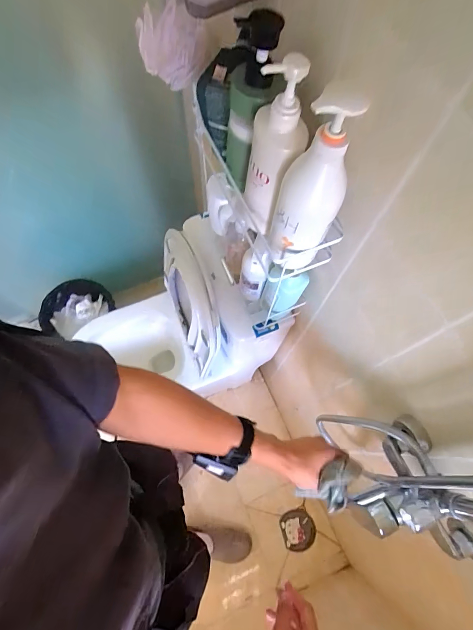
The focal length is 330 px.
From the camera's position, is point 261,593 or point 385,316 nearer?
point 385,316

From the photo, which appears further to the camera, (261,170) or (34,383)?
(261,170)

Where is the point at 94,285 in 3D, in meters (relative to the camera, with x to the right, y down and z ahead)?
(-0.592, -0.121, 1.395)

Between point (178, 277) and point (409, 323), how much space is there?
589mm

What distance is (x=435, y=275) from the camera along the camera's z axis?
14.34 inches

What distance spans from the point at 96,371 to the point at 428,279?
366 millimetres

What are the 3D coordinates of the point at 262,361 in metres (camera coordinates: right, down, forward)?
(0.091, 0.162, 1.164)

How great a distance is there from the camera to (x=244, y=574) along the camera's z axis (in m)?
1.324

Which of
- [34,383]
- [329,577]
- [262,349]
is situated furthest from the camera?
[329,577]

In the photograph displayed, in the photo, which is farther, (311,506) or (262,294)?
(311,506)

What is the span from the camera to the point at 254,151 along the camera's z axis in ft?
1.396

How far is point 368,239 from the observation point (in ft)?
1.467

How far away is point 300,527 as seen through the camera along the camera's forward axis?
1385 millimetres

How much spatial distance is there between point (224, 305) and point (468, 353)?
617 millimetres

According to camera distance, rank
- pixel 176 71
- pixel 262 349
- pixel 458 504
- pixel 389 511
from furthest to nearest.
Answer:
pixel 262 349 → pixel 176 71 → pixel 389 511 → pixel 458 504

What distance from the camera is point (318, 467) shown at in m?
0.522

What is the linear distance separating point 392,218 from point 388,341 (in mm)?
187

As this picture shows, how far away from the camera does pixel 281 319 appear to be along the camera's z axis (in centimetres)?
75.6

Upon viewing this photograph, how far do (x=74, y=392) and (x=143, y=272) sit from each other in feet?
3.814

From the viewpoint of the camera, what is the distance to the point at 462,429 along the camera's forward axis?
1.341 ft

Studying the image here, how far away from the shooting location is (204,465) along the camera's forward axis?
493 mm

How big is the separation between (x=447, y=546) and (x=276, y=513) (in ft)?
3.577

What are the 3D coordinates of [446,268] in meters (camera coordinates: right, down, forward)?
(0.222, -0.049, 0.353)
